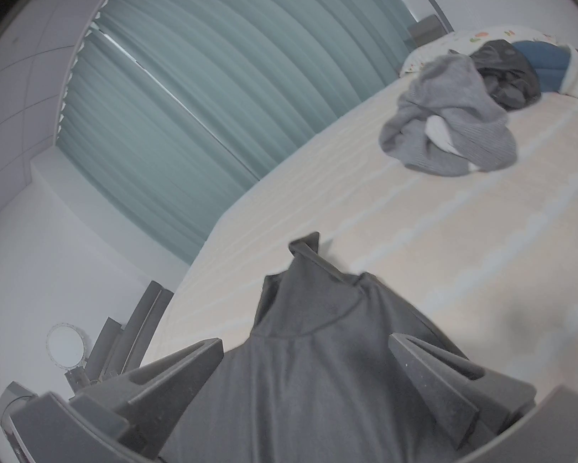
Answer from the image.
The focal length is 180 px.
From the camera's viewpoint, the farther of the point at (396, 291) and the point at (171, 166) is the point at (171, 166).
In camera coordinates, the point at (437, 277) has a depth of 124 mm.
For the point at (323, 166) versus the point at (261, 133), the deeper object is the point at (261, 133).
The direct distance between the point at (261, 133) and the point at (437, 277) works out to 1450 mm.
